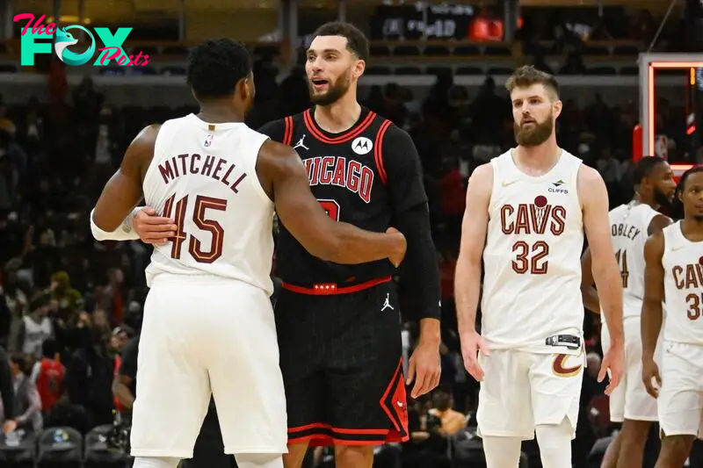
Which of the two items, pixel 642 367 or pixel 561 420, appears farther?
pixel 642 367

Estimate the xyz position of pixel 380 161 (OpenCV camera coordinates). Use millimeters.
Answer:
(133, -340, 5566)

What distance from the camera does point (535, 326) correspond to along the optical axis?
6145mm

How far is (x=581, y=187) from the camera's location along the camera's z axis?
246 inches

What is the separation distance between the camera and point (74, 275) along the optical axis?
1764cm

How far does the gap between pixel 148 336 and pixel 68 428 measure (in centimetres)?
754

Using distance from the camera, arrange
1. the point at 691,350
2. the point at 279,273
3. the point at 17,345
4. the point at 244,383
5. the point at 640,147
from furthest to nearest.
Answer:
the point at 17,345, the point at 640,147, the point at 691,350, the point at 279,273, the point at 244,383

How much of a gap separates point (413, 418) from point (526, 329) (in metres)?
6.22

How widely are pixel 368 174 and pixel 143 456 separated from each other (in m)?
1.67

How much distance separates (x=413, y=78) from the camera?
891 inches

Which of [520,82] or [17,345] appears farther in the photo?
[17,345]

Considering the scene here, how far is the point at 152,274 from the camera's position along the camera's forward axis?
16.3ft

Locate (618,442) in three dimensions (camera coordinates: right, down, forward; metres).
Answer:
(1.89, 1.47, 8.44)

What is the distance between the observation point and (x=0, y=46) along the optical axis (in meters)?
23.0

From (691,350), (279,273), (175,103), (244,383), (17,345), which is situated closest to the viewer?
(244,383)

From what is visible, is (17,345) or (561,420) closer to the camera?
(561,420)

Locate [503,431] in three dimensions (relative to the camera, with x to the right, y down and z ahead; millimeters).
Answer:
(790, 1025, 6184)

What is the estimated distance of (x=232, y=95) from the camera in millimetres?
4988

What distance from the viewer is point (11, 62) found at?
23.2m

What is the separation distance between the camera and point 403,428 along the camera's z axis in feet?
18.1

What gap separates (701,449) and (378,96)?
34.1 feet

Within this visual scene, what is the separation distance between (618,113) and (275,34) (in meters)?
7.47

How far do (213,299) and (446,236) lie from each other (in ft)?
44.4
